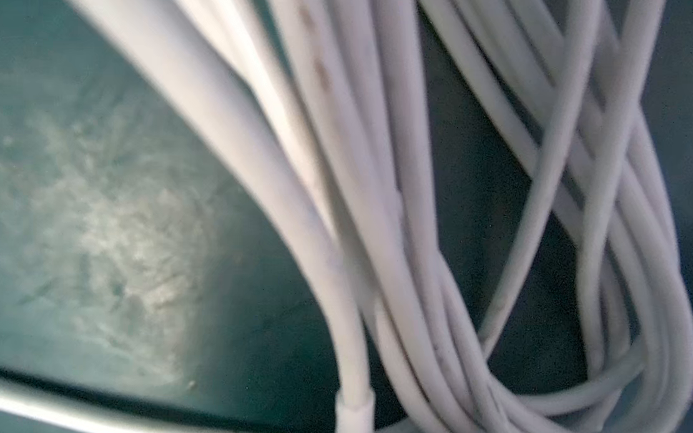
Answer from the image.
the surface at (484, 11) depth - 3 inches
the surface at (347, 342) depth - 3 inches
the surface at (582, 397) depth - 4 inches
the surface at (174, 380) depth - 4 inches
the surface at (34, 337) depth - 4 inches
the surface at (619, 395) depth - 4 inches
